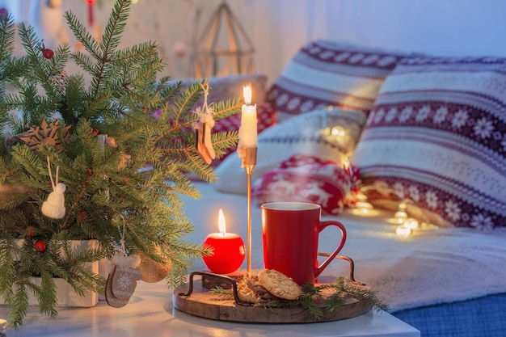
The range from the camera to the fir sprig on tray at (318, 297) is 1.86 m.
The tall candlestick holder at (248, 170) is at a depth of 1.89 m.
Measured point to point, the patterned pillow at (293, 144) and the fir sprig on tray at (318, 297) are 1.51 m apart.
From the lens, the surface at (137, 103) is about 2.00 m away.
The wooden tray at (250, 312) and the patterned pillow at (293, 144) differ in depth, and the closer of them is the wooden tray.
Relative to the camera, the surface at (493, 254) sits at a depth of 2.53 m.
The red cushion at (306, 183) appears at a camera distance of 3.05 m.
